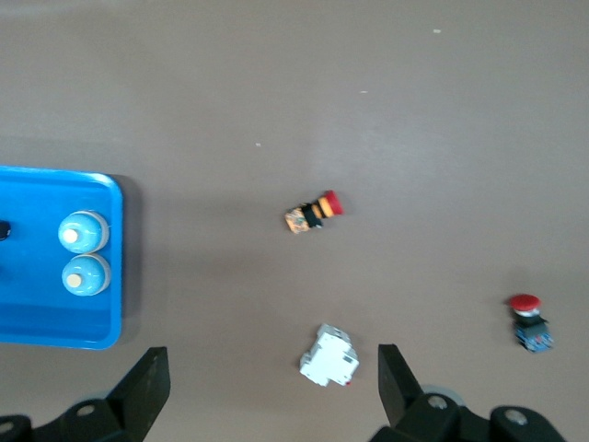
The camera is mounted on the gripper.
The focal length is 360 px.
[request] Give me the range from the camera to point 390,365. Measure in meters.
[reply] 0.129 m
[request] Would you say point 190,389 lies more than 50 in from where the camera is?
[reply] No
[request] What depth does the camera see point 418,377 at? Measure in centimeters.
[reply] 55.1 cm
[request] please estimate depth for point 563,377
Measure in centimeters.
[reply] 54.3 cm
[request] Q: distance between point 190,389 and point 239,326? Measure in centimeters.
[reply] 13.6 cm
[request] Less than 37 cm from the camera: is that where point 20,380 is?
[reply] No
